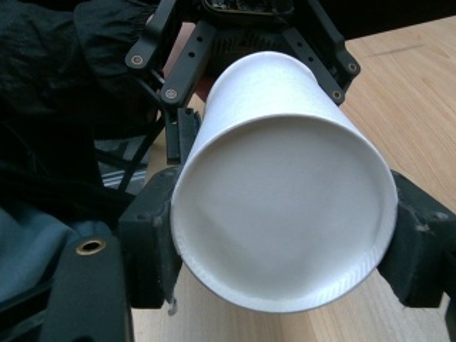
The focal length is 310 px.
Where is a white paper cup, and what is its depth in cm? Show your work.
Position in the image: (284, 200)
Edge pixels: (187, 264), (352, 126)
Size in pixels = sqrt((352 - 187)^2 + (264 - 126)^2) = 215 px
True size ≈ 5.2 cm
Distance from the camera = focal length * true size / size in pixels = 310 * 5.2 / 215 = 7.5 cm
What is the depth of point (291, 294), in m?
0.081
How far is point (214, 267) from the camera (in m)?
0.079
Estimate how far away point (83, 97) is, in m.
0.312
